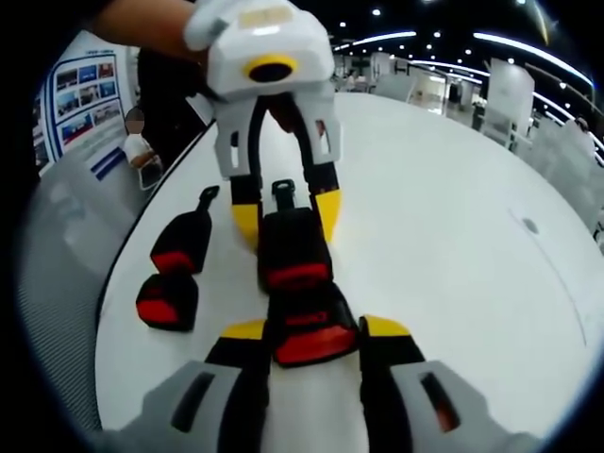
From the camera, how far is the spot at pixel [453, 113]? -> 3.404 m
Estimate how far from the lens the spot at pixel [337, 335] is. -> 0.096 m
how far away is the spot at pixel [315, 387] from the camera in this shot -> 0.095 m
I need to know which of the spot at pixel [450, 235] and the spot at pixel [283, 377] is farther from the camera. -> The spot at pixel [450, 235]
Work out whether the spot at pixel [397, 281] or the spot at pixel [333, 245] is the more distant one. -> The spot at pixel [333, 245]
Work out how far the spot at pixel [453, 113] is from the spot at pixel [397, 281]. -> 5.741 m
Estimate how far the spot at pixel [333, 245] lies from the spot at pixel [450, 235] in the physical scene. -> 0.130 m
